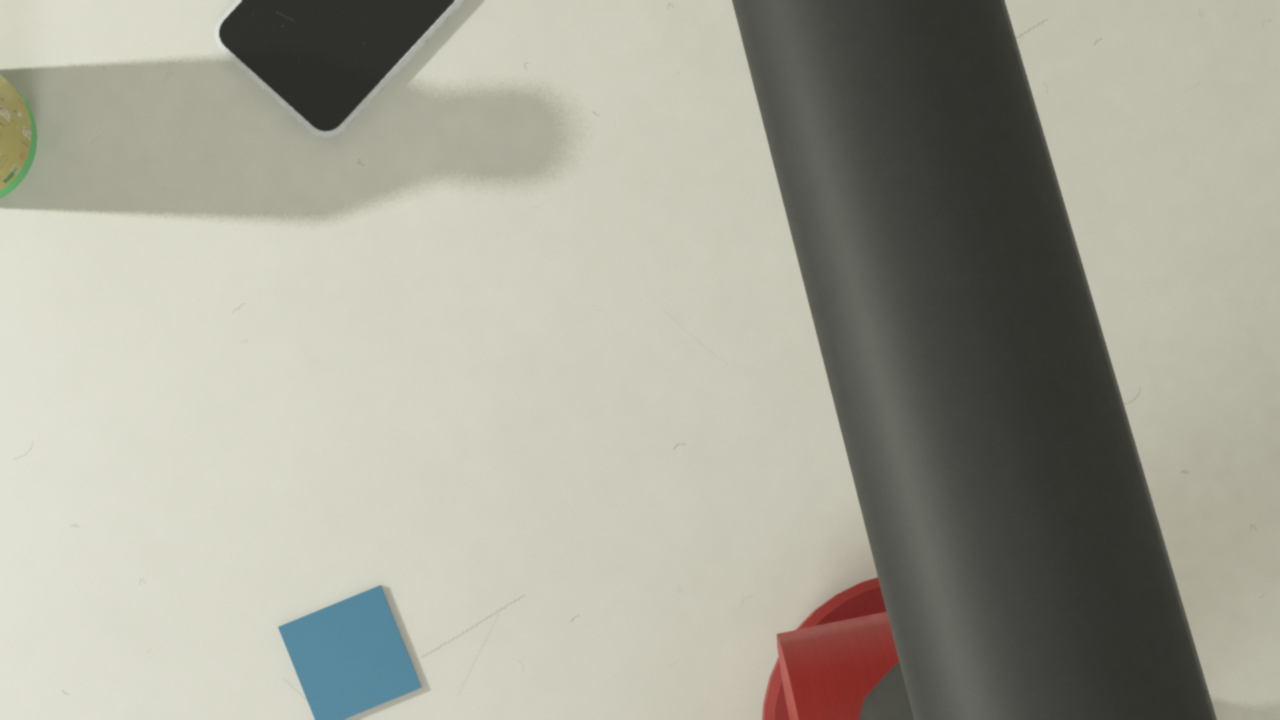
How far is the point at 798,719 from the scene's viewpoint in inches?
52.49

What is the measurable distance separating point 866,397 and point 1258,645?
1.925 feet

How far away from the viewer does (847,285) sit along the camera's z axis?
3.128 ft

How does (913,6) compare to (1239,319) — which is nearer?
(913,6)

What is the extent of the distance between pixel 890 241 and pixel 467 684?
577 millimetres

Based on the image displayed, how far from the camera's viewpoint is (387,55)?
1497 millimetres

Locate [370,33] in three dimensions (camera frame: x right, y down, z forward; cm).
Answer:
(-11.3, -13.7, 149.8)

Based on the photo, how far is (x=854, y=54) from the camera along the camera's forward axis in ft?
3.187

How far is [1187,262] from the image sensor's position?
149.7 centimetres

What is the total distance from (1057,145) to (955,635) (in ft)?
2.062

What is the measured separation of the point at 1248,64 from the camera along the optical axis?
1504 mm

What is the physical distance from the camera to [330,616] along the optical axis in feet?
4.863

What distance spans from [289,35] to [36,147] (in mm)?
116

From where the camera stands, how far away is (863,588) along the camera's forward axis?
4.765 ft

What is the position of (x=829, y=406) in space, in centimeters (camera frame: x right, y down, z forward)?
(7.9, 1.9, 149.2)

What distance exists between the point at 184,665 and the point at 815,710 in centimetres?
29.5

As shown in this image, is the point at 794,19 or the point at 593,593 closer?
the point at 794,19

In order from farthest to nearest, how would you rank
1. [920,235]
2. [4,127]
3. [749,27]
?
1. [4,127]
2. [749,27]
3. [920,235]

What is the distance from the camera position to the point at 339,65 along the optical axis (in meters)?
1.497

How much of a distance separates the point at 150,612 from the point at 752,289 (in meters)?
0.284

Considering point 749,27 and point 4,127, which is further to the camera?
point 4,127

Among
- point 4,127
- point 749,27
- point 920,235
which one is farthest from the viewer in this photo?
point 4,127

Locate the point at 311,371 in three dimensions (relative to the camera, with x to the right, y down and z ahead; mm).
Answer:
(-137, 5, 1494)
